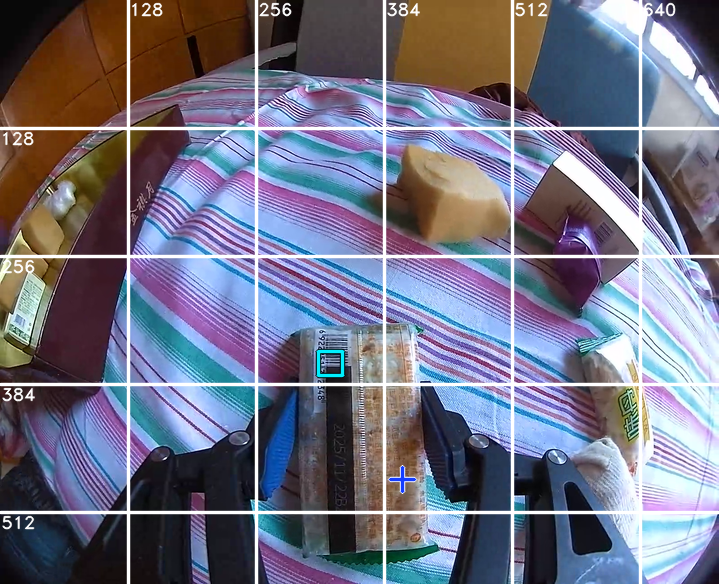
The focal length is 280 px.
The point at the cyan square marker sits 4 inches from the camera.
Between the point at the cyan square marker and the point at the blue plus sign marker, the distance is 2 inches.
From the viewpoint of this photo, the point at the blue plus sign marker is 3 inches away.
